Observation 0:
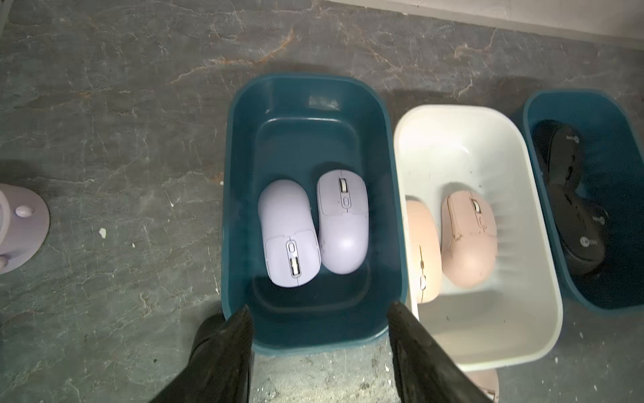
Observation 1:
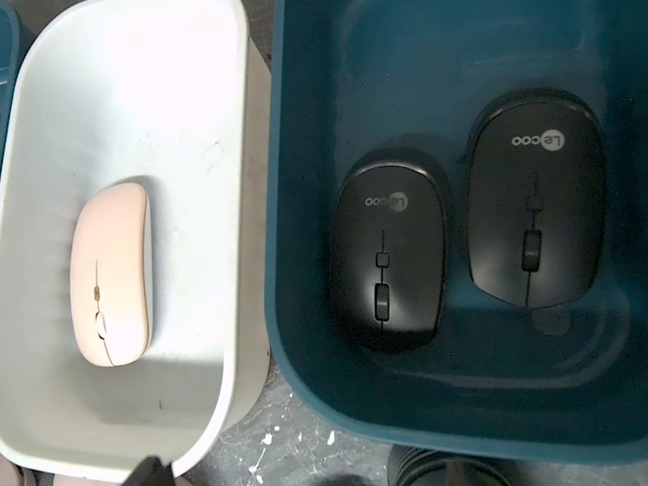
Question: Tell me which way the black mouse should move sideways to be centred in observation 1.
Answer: left

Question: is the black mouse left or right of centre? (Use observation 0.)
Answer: right

